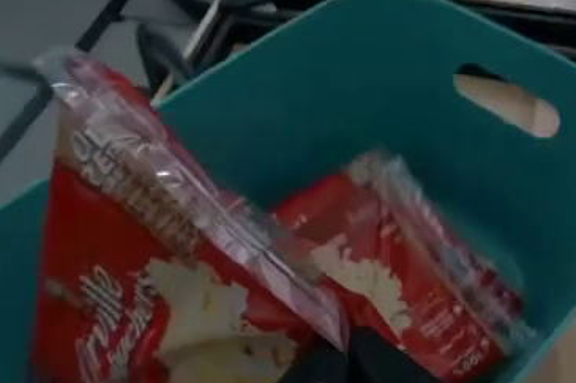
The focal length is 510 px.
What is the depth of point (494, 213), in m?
0.295
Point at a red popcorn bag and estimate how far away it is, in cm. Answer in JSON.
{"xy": [422, 290], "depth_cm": 21.5}
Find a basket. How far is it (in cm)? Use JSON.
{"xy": [335, 90], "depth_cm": 27.9}
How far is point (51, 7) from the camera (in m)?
1.859
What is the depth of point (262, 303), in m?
0.105
